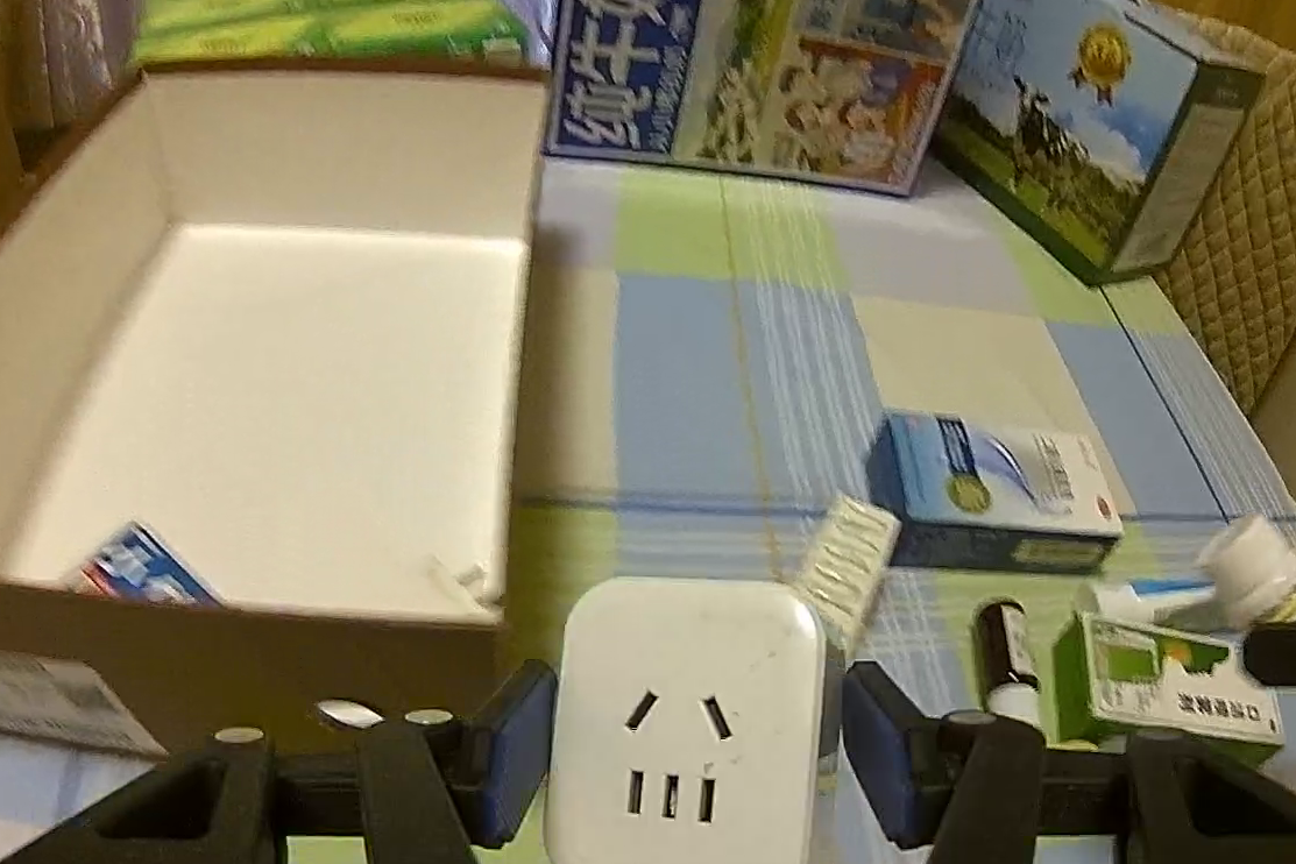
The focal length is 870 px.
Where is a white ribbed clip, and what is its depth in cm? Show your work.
Location: (848, 561)
Edge pixels: (804, 554), (879, 590)
Span in pixels = √((879 - 804)² + (590 - 554)²) = 83 px
Actual span ≈ 3.3 cm
Distance from the camera = focal length × actual span / span in pixels = 870 × 3.3 / 83 = 34.6 cm
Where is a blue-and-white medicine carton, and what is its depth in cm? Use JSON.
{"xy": [999, 491], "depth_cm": 39.1}
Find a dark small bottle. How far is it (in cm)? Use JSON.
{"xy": [1005, 654], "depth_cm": 34.7}
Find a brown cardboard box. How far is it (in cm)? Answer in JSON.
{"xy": [178, 649], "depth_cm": 20.1}
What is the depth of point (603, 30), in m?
0.511
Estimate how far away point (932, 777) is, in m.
0.103
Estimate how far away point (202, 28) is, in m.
0.450
